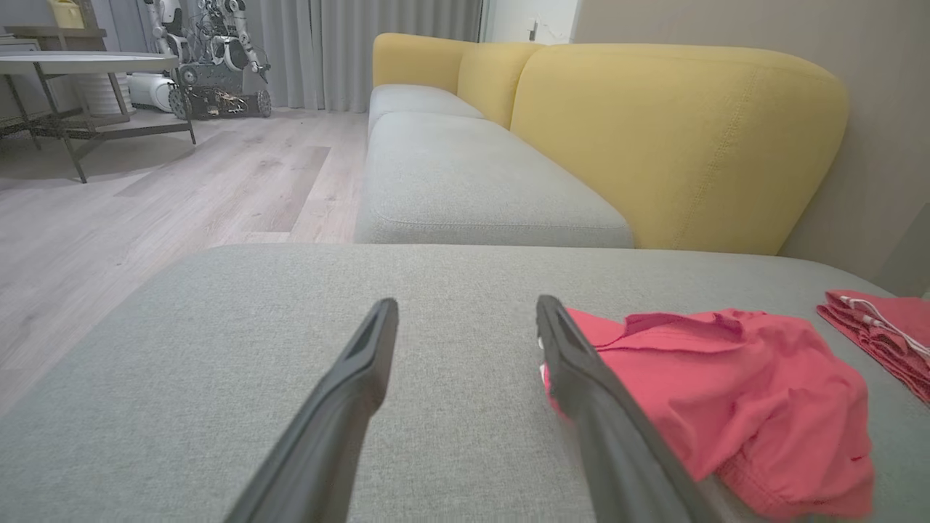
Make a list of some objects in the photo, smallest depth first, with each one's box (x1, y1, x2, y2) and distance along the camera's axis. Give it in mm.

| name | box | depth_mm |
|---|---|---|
| red cloth garment | [569, 309, 874, 519] | 225 |
| yellow and gray sofa | [355, 33, 848, 254] | 677 |
| white cylinder | [78, 73, 135, 116] | 2202 |
| gray curtain | [108, 0, 157, 52] | 2627 |
| gray curtain | [261, 0, 481, 113] | 3148 |

